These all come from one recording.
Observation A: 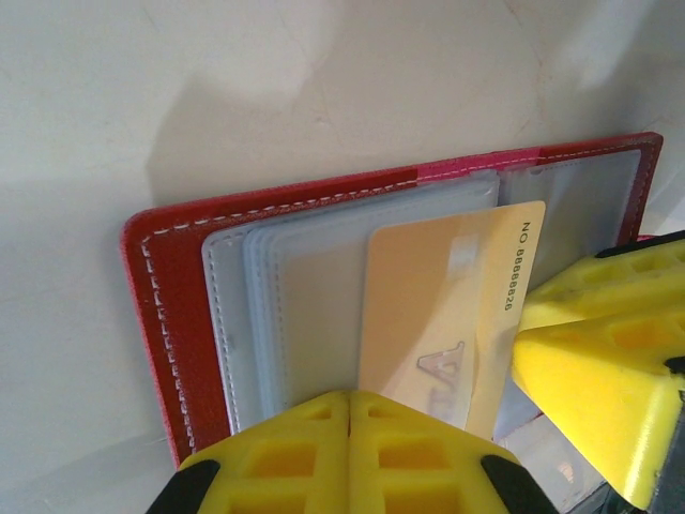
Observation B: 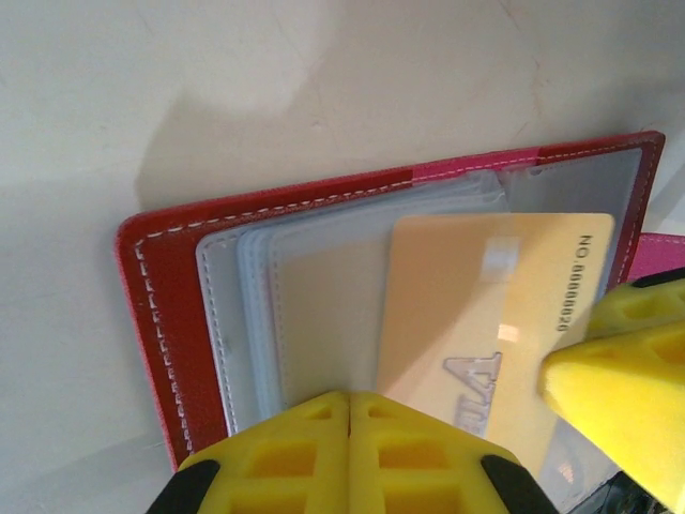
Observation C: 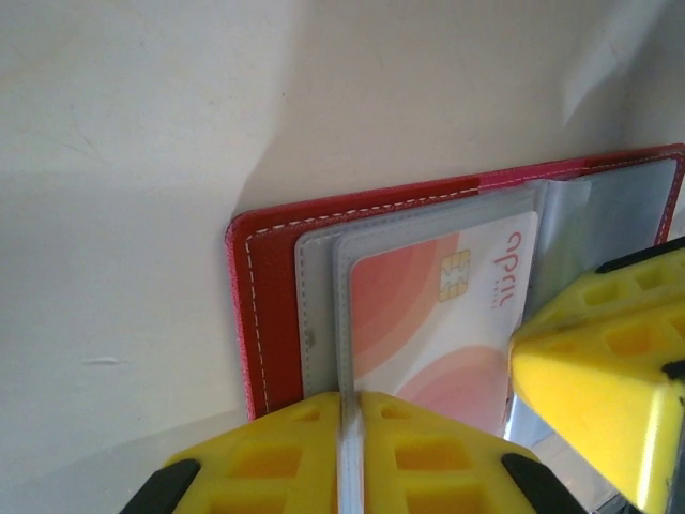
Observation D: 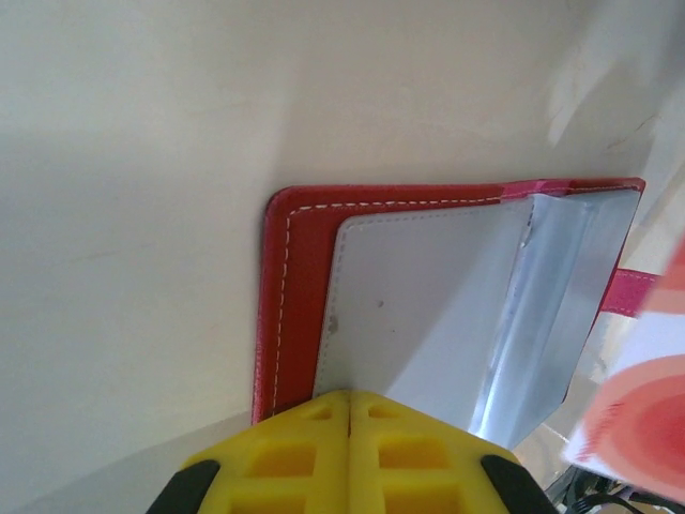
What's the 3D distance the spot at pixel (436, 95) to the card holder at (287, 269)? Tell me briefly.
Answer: About 1.8 inches, straight-line.
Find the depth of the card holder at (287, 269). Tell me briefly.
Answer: The card holder at (287, 269) sits about 2.8 inches away.
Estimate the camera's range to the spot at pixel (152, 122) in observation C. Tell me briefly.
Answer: It's about 2.4 inches away.
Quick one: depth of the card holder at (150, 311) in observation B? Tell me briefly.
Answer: Roughly 2.7 inches from the viewpoint.
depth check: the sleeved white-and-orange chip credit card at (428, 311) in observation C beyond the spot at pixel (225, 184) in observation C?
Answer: yes
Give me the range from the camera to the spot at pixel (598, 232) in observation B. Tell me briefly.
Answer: The camera is 3.7 inches from the spot at pixel (598, 232) in observation B.
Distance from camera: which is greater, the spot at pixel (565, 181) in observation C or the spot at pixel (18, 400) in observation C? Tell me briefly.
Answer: The spot at pixel (565, 181) in observation C, it's more distant.
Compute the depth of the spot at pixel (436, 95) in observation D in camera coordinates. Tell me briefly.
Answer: It's roughly 3.2 inches from the lens.
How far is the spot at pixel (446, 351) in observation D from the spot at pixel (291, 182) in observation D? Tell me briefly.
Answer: I get 2.8 inches.
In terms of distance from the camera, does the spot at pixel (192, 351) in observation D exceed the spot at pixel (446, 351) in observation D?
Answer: no
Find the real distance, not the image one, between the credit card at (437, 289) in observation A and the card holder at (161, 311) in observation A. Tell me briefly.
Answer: Somewhere around 2.3 inches.
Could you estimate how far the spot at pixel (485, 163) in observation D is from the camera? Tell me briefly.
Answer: It's 3.9 inches away.
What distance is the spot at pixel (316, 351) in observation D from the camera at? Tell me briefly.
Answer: About 3.3 inches from the camera.
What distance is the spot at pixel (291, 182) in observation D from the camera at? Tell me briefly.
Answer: About 2.7 inches.
